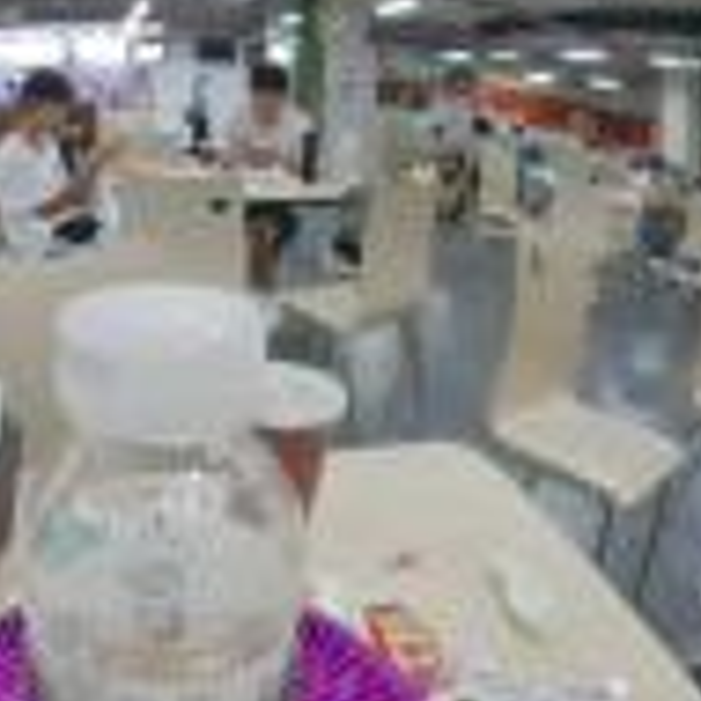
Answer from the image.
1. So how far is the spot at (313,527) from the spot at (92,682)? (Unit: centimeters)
39.8 centimeters
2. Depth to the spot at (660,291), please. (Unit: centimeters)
542.2 centimeters
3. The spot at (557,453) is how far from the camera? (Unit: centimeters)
133.8 centimeters
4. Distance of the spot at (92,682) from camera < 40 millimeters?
Nope
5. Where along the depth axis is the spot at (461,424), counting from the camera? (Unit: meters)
2.579 meters
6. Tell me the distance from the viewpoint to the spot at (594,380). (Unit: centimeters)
315.2 centimeters
